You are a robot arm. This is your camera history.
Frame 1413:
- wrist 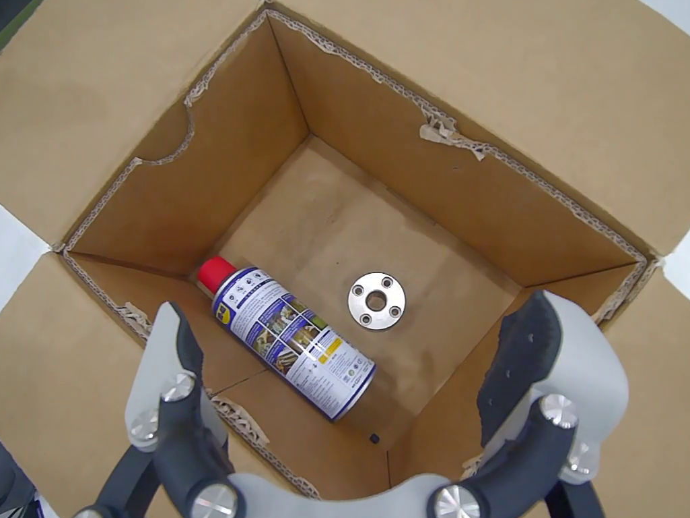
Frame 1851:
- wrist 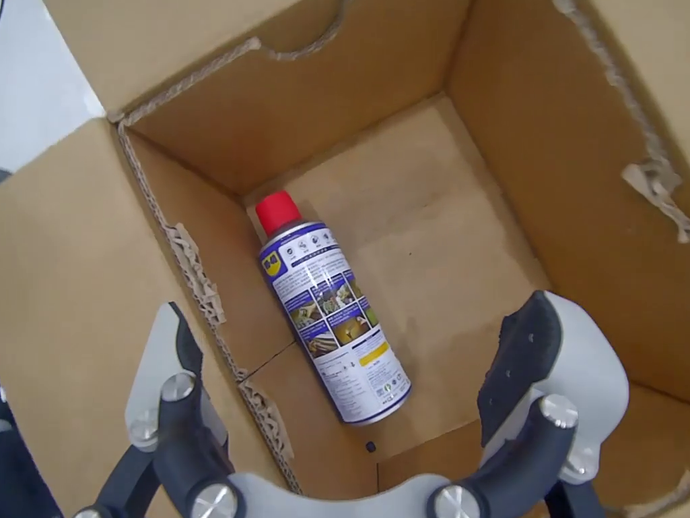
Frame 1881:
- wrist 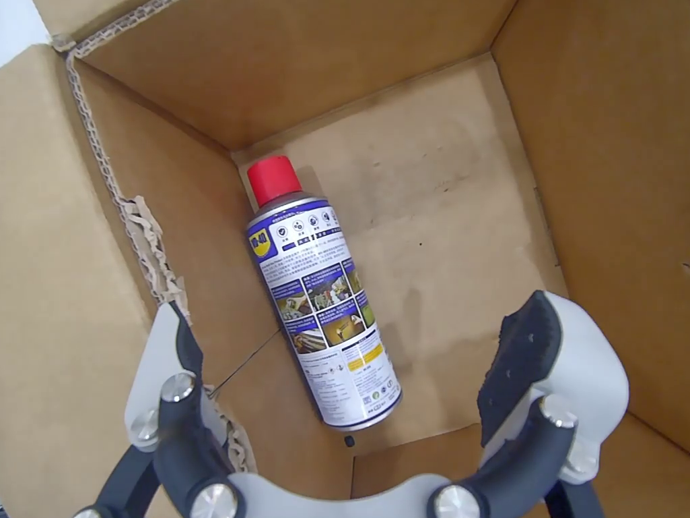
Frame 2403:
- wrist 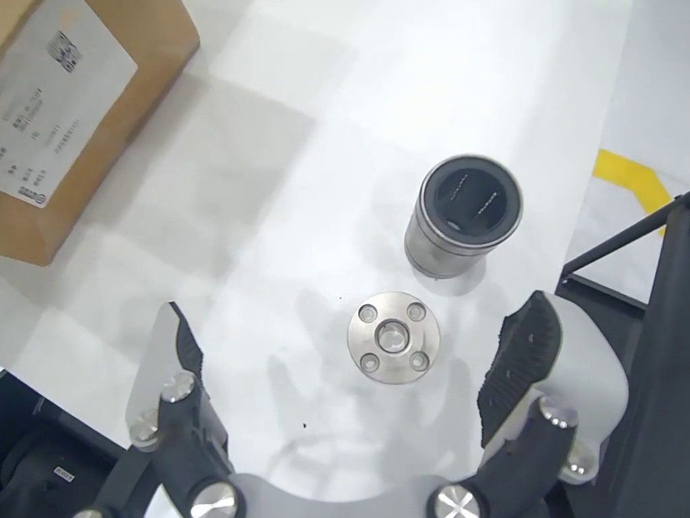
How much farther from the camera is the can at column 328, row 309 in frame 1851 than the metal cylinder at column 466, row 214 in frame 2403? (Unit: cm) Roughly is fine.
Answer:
5cm.
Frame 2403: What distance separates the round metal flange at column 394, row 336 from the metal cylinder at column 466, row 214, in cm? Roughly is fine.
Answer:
9cm.
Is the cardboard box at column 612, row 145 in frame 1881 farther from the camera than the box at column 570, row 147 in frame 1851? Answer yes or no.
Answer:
No.
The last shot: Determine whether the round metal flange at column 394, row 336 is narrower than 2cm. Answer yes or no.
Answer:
No.
